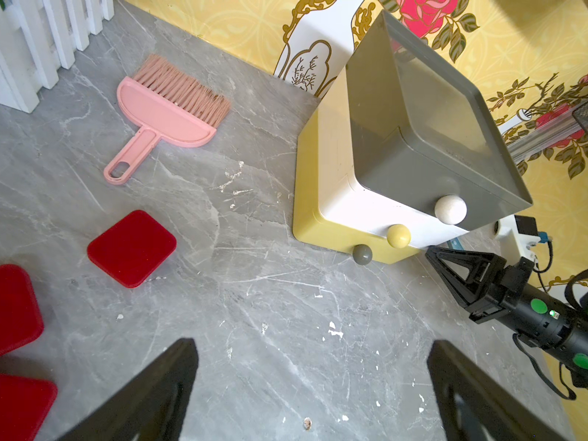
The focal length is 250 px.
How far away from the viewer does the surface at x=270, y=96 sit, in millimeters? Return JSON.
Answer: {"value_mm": 456}
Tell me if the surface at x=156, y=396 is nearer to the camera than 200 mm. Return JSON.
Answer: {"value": true}
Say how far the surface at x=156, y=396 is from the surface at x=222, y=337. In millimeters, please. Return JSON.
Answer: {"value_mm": 198}
